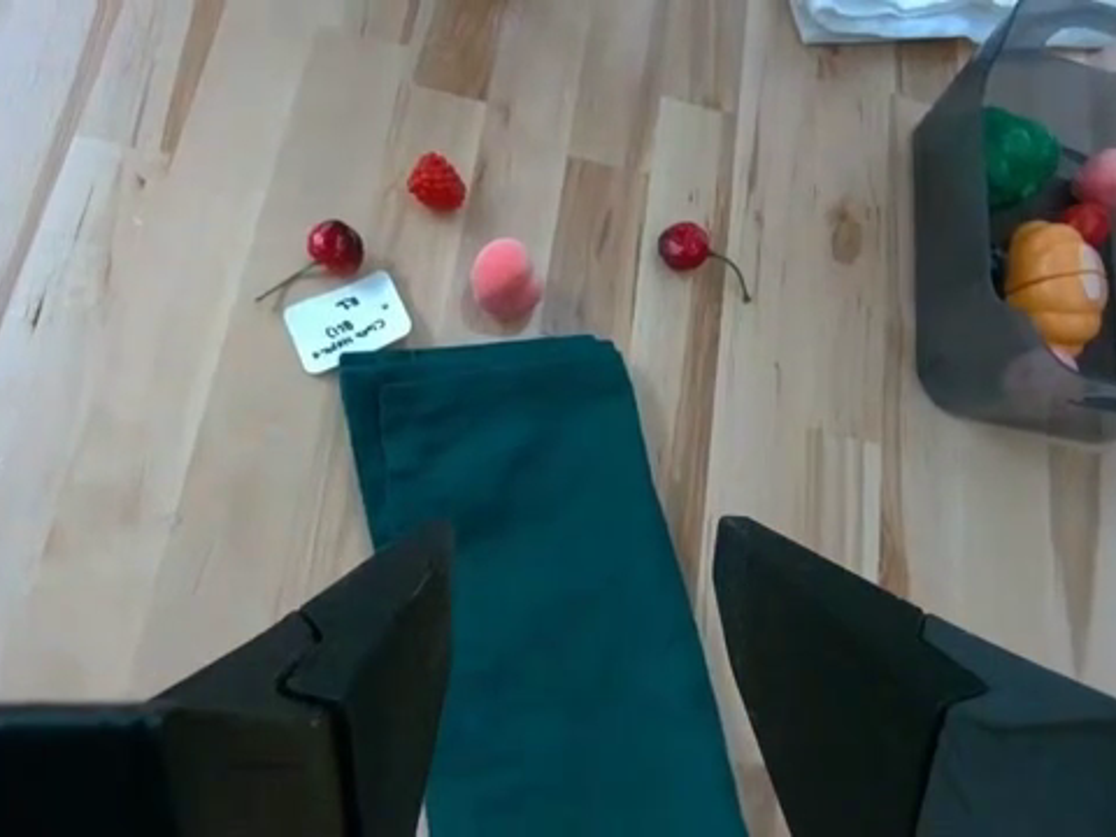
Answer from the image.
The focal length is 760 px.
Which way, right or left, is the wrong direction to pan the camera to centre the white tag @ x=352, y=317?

Right.

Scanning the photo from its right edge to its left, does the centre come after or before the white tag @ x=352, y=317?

Before.

